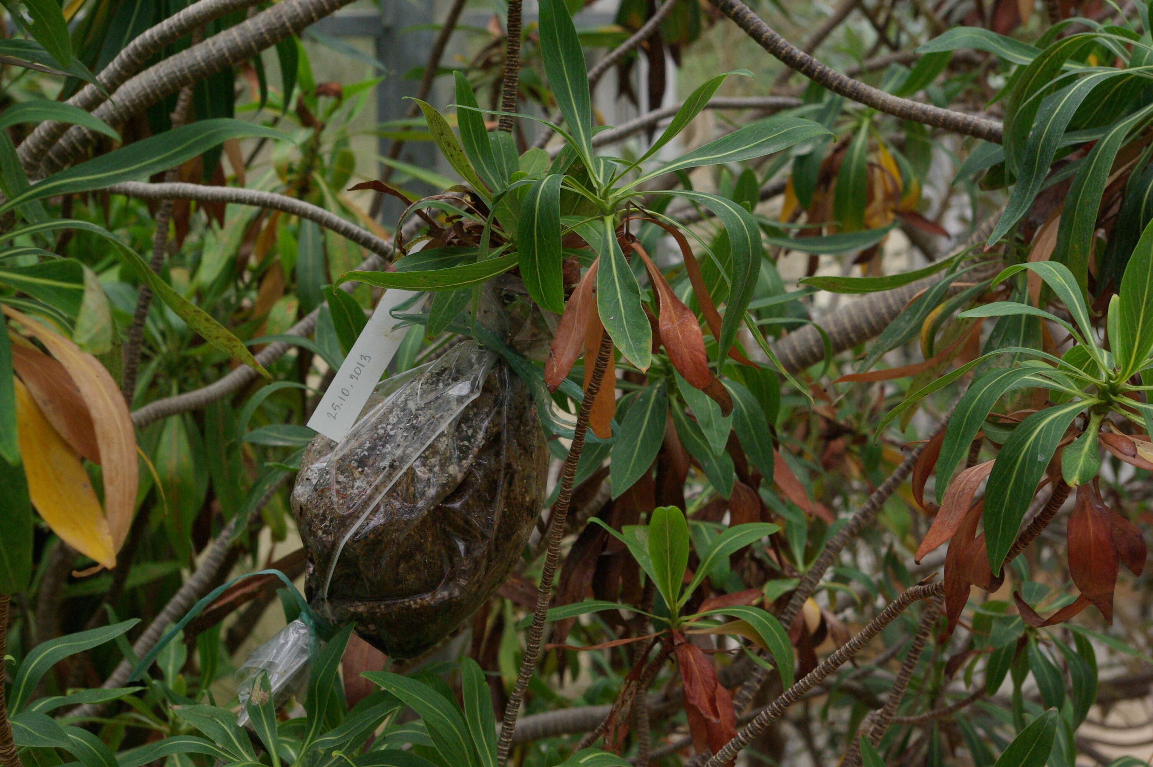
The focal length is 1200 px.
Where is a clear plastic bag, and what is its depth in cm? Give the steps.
Position in the image: (423, 501)
Edges: (354, 621), (501, 360)
Apparent span = sqrt((501 - 354)^2 + (621 - 360)^2) = 300 px
Actual span: about 15.1 cm
Distance = focal length * actual span / apparent span = 1200 * 15.1 / 300 = 60.4 cm
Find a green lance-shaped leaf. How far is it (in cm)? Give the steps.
Position in the image: (744, 143)
Edges: (628, 185), (825, 127)
Apparent span = sqrt((825 - 628)^2 + (185 - 127)^2) = 205 px
Actual span: about 9.7 cm
Distance = focal length * actual span / apparent span = 1200 * 9.7 / 205 = 56.8 cm
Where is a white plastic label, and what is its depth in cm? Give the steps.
Position in the image: (362, 368)
Edges: (324, 435), (406, 291)
Apparent span = sqrt((406 - 324)^2 + (435 - 291)^2) = 166 px
Actual span: about 8.6 cm
Distance = focal length * actual span / apparent span = 1200 * 8.6 / 166 = 62.2 cm
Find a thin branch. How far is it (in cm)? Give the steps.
Position in the image: (552, 553)
Edges: (500, 764), (604, 334)
Apparent span = sqrt((604 - 500)^2 + (764 - 334)^2) = 442 px
Actual span: about 21.3 cm
Distance = focal length * actual span / apparent span = 1200 * 21.3 / 442 = 57.8 cm
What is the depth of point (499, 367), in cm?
63.1
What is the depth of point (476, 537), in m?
0.607
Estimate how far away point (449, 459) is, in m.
0.601
